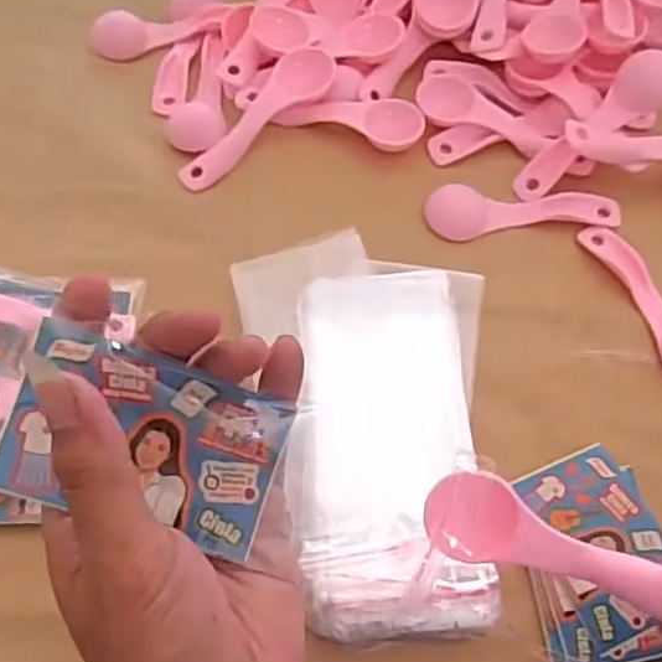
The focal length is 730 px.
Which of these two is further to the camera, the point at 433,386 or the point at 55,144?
the point at 55,144

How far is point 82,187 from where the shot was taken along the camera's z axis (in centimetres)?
45.0

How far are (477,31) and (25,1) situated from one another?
301mm

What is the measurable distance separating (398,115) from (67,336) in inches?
10.92

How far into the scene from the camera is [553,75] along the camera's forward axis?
47.2 centimetres

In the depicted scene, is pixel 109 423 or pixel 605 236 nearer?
pixel 109 423

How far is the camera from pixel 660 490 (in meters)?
0.352

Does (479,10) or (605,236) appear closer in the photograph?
(605,236)

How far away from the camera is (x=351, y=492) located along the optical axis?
0.335 meters

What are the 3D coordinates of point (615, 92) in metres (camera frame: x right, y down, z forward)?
(0.169, -0.137, 0.453)

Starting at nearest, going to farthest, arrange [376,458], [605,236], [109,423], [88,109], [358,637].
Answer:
[109,423], [358,637], [376,458], [605,236], [88,109]

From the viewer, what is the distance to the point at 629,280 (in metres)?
0.413

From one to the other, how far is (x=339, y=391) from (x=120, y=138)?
222mm

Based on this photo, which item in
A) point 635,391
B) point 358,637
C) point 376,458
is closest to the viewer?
point 358,637

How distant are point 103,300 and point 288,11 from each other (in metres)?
0.300

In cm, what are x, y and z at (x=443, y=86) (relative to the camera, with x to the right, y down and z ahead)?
(6.9, -14.4, 47.2)

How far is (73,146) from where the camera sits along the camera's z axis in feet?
1.536

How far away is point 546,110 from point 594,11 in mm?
61

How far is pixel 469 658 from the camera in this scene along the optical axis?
0.303 m

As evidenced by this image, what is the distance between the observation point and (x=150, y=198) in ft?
1.470

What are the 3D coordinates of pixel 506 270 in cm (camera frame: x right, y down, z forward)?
(10.0, -3.1, 41.8)

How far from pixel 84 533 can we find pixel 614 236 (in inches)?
13.35

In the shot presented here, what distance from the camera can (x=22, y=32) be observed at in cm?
52.5
